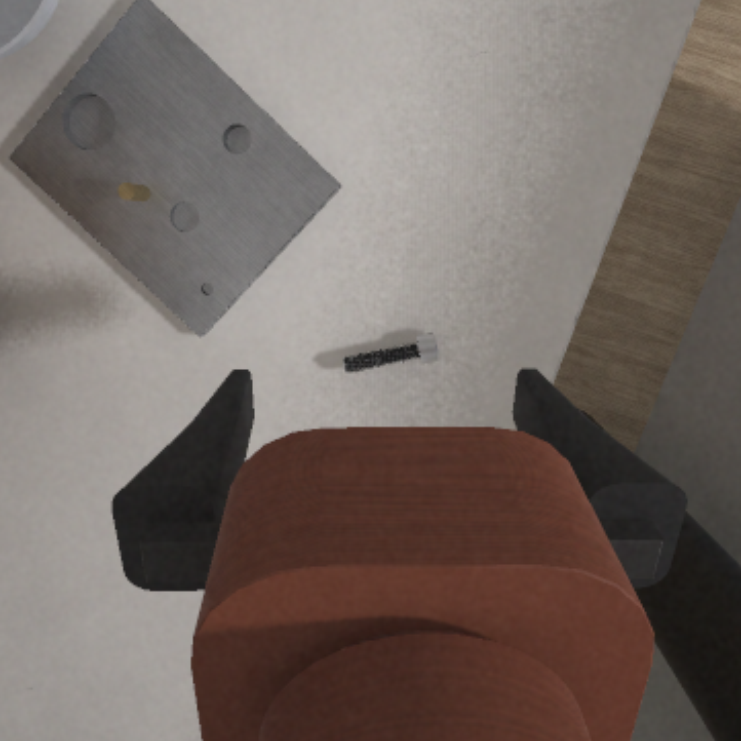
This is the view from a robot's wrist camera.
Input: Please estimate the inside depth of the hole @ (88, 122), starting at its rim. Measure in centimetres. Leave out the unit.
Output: 0.6
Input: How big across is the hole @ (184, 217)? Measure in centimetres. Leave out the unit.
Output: 1.3
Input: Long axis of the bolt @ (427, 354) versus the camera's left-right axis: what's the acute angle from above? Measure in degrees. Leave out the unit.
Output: 13
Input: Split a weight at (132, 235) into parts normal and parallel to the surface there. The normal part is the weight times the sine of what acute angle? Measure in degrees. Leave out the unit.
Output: 90
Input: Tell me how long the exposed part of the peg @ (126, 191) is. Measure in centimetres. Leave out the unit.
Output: 1.6
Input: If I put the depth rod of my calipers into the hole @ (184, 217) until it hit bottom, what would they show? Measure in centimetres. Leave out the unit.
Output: 0.4
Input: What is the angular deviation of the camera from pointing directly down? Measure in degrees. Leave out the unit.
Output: 13
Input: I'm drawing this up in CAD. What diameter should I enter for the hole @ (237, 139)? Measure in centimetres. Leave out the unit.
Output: 1.2
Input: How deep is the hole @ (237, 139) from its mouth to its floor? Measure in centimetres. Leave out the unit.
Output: 0.7
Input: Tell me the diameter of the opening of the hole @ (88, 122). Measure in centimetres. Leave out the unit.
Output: 2.3
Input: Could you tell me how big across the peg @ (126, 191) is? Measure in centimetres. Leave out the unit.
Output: 0.7
